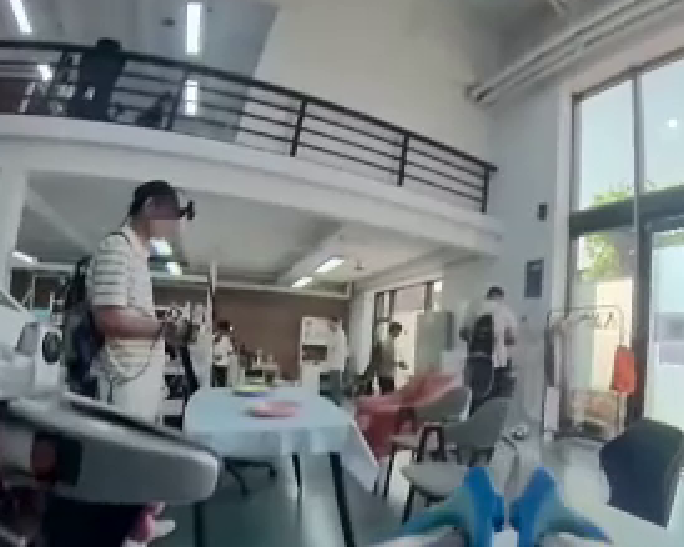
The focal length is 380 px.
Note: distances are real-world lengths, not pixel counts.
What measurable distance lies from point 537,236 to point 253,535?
13.320 ft

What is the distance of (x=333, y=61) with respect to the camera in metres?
4.768

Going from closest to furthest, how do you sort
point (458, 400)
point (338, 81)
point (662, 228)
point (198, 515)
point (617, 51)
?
1. point (198, 515)
2. point (458, 400)
3. point (662, 228)
4. point (617, 51)
5. point (338, 81)

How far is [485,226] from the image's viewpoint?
4.621m

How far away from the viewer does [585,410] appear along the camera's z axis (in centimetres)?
331.0

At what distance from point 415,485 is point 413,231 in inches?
126.87

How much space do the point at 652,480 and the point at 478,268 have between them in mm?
4439

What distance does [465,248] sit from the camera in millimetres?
4660

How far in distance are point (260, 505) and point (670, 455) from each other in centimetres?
236.2

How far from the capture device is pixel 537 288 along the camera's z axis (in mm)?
3941

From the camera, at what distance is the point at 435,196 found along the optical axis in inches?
191.85

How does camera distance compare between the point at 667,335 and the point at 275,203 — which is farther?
the point at 275,203

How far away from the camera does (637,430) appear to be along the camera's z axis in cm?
98.5

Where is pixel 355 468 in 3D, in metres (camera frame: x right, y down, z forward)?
(0.013, 0.780, 1.457)

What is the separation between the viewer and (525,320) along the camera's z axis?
4.044 metres

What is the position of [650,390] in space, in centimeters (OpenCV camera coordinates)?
(284.1, 105.7, 261.1)

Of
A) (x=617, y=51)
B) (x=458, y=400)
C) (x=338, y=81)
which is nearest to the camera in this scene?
(x=458, y=400)

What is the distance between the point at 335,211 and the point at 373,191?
0.450 meters

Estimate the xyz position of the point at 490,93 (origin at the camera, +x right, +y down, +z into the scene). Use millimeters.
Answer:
(1906, -2665, 5057)

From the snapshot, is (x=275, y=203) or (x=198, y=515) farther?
(x=275, y=203)

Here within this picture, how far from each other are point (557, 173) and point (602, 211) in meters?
0.741

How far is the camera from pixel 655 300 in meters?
2.753
